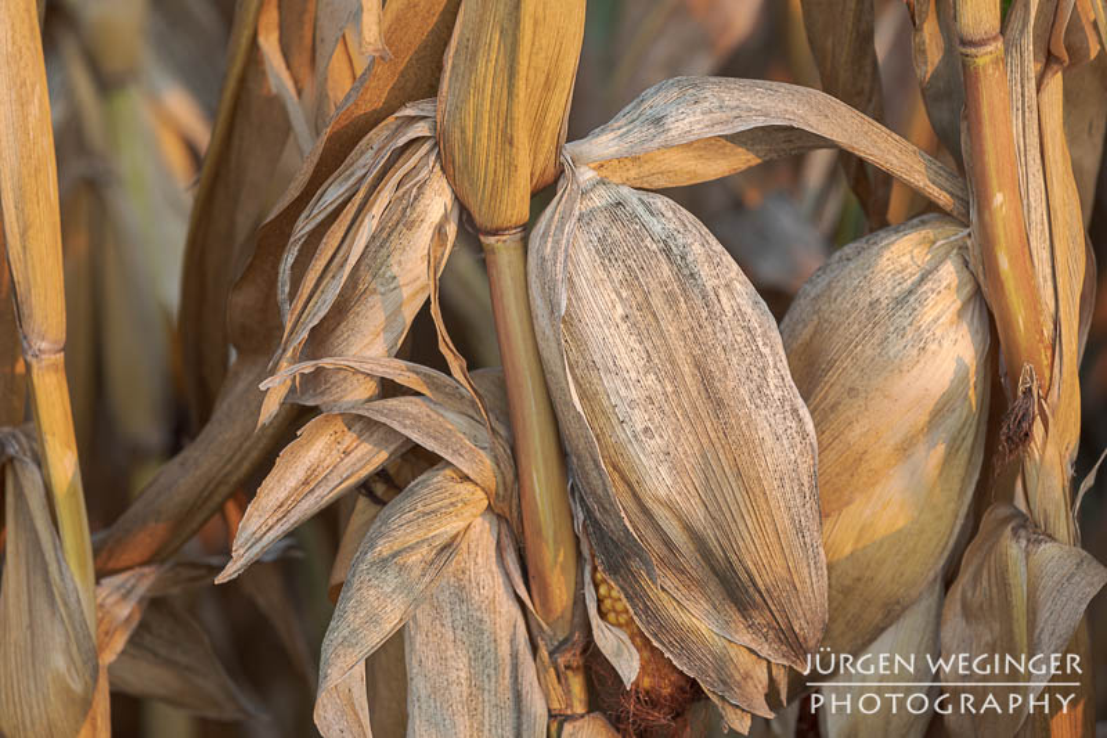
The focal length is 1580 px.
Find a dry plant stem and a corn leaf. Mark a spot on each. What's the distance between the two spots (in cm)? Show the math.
Dry plant stem: at (533, 439), depth ≈ 59.1 cm
Corn leaf: at (749, 136), depth ≈ 61.0 cm
Difference in the image plane ≈ 14.3 cm
Depth difference = 61.0 - 59.1 = 1.9 cm
Total distance = sqrt(difference in the image plane^2 + depth difference^2) = sqrt(14.3^2 + 1.9^2) = 14.4 cm
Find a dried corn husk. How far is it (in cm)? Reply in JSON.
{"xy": [682, 435], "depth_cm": 56.8}
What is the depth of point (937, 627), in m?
0.64
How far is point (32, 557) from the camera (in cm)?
67.7
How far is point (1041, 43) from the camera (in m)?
0.62
